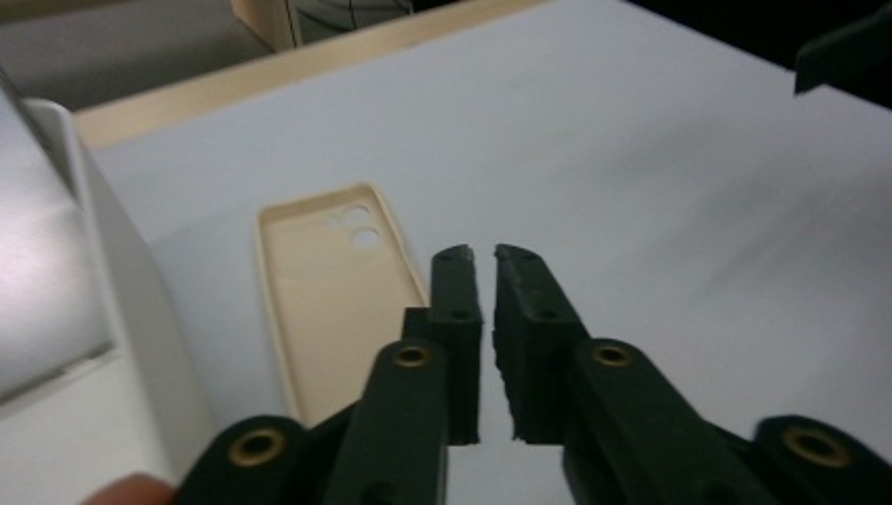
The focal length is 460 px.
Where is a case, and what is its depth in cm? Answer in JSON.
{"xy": [327, 306], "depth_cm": 25.3}
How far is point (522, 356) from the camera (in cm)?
7.7
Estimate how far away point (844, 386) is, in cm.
23.6
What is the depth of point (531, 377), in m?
0.077
